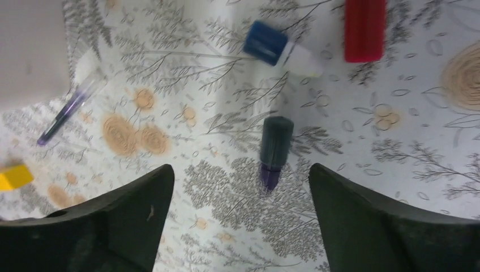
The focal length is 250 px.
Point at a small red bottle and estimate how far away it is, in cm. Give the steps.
Position in the image: (365, 11)
Opposite edges: (345, 31), (384, 31)
Size in the image = 384 − 345 = 39 px
Real size ≈ 2.0 cm
Distance from the camera = focal length × real size / size in the image = 250 × 2.0 / 39 = 12.8 cm
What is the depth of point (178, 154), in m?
0.226
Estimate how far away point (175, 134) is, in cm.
21.8
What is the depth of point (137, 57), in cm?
19.9
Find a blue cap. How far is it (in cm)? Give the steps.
Position in the image: (265, 42)
Opposite edges: (247, 34), (282, 51)
Size in the image = √((282 − 247)² + (51 − 34)²) = 39 px
Real size ≈ 2.3 cm
Distance from the camera = focal length × real size / size in the image = 250 × 2.3 / 39 = 14.7 cm
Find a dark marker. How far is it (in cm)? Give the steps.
Position in the image: (277, 124)
Opposite edges: (260, 151), (287, 155)
Size in the image = √((287 − 260)² + (155 − 151)²) = 27 px
Real size ≈ 1.9 cm
Distance from the camera = focal length × real size / size in the image = 250 × 1.9 / 27 = 17.6 cm
